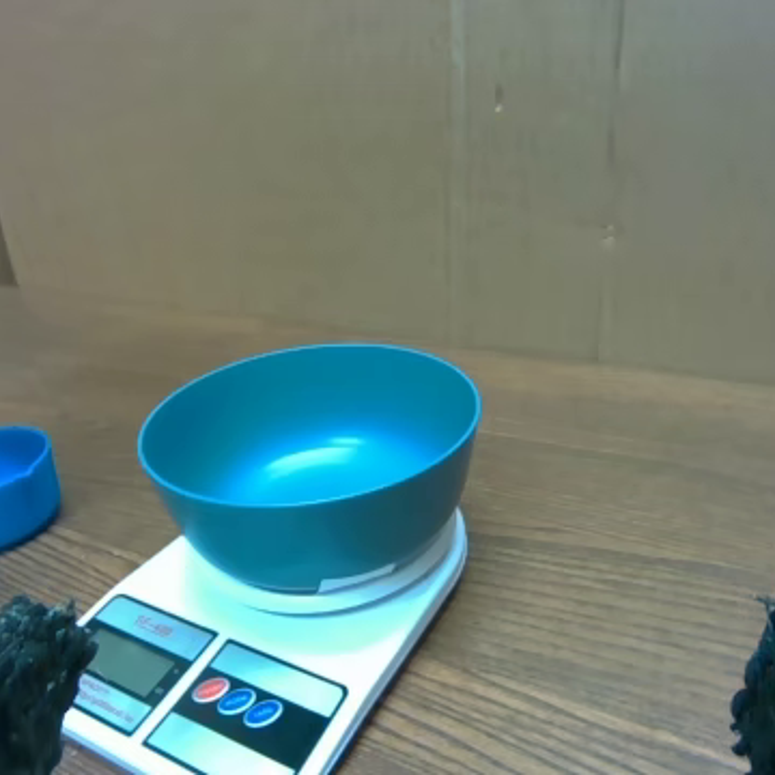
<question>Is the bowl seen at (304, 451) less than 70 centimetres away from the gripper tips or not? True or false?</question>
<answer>True.</answer>
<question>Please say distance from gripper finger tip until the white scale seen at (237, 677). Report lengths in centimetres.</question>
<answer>About 24.1 centimetres from the white scale seen at (237, 677).</answer>
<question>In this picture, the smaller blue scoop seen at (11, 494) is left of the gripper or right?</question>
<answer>Left, I think.</answer>
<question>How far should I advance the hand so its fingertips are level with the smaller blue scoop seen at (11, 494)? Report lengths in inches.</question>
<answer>About 10.8 inches, forward only.</answer>
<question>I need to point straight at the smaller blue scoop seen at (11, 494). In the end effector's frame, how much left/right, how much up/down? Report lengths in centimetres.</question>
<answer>The sideways and vertical offset from the gripper's axis to the smaller blue scoop seen at (11, 494) is 24.4 centimetres left and 15.8 centimetres down.</answer>
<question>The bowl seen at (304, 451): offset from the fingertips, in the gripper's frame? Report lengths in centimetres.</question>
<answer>Using the gripper's own axes, the move from the fingertips to the bowl seen at (304, 451) is 7.2 centimetres left, 14.0 centimetres down and 29.3 centimetres forward.</answer>
